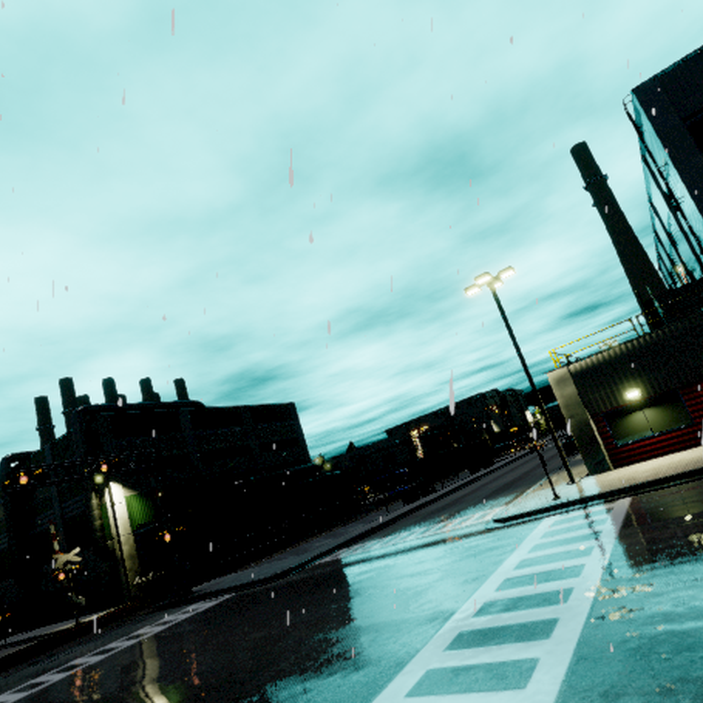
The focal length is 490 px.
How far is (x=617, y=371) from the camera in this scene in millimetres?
21215

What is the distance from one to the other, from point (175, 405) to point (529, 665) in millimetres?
46353

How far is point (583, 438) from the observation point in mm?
21626

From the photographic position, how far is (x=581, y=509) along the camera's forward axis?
53.6 ft

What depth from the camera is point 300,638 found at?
12178 millimetres

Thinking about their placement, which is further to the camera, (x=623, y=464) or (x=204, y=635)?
(x=623, y=464)

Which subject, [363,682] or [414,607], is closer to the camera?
[363,682]

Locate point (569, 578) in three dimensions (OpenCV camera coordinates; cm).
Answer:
(441, 460, 978)

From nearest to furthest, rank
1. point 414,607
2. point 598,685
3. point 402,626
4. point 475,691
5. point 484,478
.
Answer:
point 598,685
point 475,691
point 402,626
point 414,607
point 484,478

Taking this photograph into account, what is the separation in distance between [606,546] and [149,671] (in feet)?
42.6

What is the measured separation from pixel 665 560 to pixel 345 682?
623cm

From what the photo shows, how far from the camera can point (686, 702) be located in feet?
15.8

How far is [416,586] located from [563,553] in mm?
4087

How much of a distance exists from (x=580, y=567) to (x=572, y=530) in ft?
12.6

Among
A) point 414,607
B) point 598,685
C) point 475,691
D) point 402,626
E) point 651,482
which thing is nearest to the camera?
point 598,685

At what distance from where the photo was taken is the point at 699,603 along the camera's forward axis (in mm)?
6826

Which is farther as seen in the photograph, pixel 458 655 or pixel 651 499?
pixel 651 499

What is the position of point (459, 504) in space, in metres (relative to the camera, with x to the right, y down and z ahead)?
(6.92, 9.77, 31.06)

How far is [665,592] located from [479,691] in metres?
3.47

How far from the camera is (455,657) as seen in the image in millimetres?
7869

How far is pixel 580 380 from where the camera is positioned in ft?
72.3

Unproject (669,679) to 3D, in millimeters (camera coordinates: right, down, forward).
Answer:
(3525, 3630, 5310)

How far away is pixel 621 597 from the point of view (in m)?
7.96
